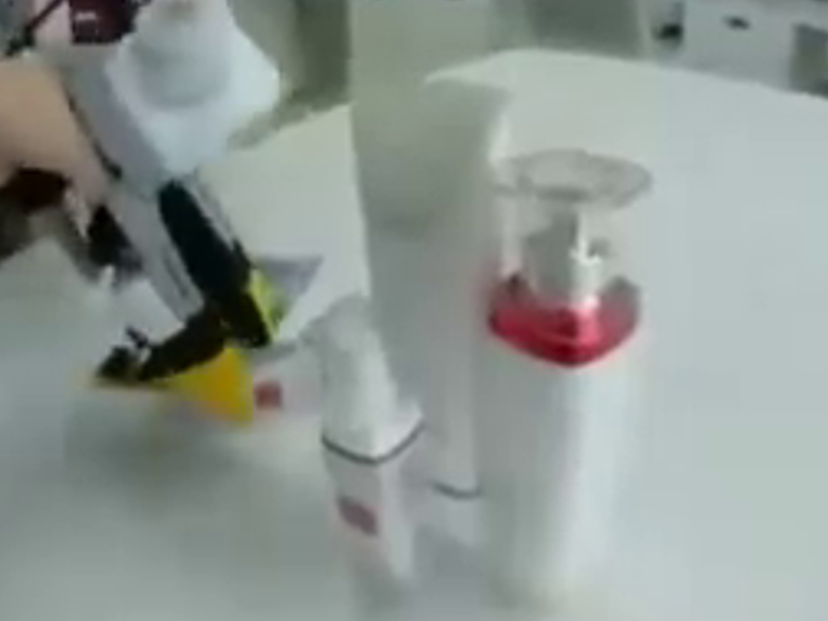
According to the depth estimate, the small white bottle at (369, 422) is 0.213 meters from the camera.
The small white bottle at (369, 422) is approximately 0.031 meters in width.
